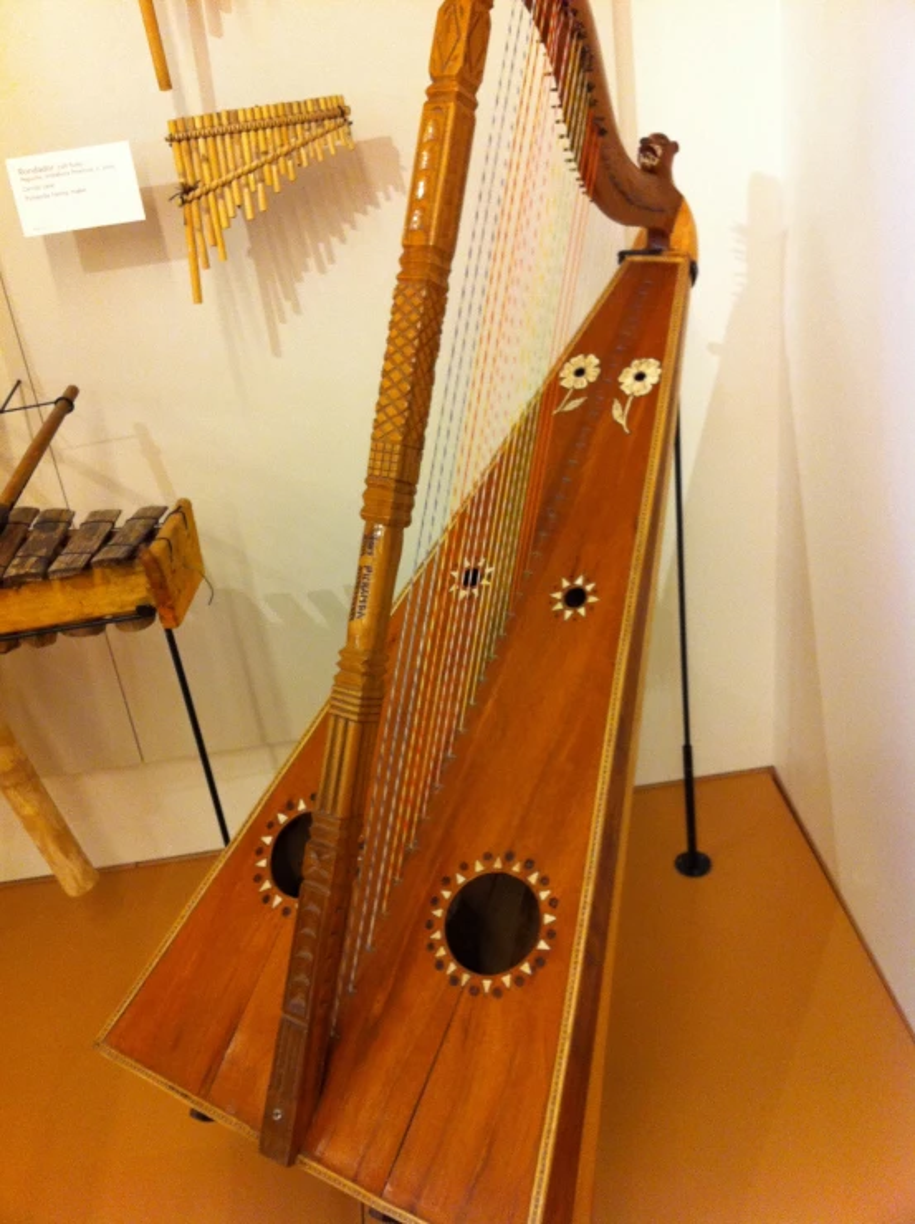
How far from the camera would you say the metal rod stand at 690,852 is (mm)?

2194

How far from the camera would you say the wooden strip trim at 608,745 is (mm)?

1386

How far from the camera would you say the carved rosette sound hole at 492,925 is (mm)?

1298

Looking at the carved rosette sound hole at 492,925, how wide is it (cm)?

14.7

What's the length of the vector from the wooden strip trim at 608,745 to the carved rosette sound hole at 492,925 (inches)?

10.0

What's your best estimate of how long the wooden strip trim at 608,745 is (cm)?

108.7

